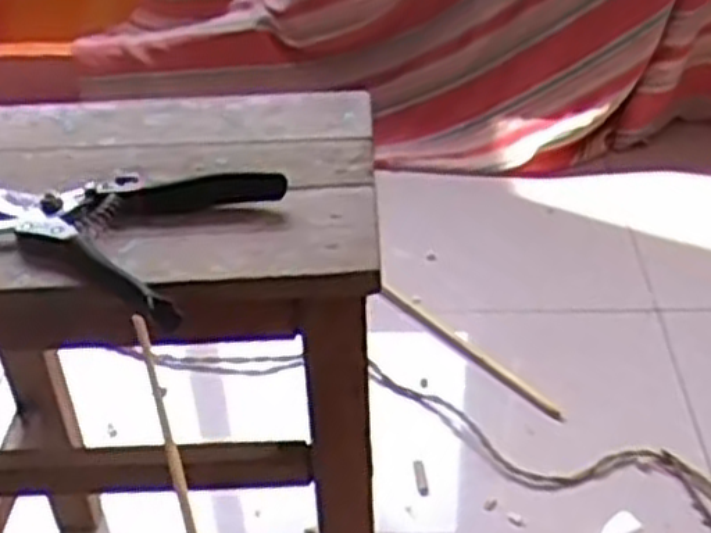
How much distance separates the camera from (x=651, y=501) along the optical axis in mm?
1009

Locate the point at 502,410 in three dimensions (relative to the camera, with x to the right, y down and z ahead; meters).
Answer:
(0.169, 0.165, 1.131)

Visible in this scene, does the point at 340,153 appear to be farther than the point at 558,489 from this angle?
No

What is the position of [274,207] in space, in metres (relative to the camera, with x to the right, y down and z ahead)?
(-0.052, -0.038, 0.630)

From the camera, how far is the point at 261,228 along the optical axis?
2.017 ft

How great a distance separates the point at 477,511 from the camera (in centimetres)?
100.0

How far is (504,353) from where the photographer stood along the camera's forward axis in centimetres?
128.8

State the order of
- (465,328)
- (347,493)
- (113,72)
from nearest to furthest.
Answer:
(347,493) < (465,328) < (113,72)

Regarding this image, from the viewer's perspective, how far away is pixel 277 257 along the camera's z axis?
0.59 m

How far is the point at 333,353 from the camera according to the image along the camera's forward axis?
24.53 inches

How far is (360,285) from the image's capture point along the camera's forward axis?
0.58 m

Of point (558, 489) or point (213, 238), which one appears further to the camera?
point (558, 489)

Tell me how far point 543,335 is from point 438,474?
0.995 ft

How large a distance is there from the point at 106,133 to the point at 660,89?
1145mm

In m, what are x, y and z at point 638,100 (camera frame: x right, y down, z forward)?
(0.469, -0.275, 1.628)

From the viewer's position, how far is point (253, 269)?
1.916 feet

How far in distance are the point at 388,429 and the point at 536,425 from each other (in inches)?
6.62

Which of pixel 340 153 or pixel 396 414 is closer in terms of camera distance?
pixel 340 153

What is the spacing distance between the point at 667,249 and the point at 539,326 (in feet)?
0.67

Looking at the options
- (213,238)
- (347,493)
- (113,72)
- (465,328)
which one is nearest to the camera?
(213,238)

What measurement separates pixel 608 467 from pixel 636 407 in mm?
224

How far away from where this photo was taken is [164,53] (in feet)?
5.51

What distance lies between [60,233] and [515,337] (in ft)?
2.63
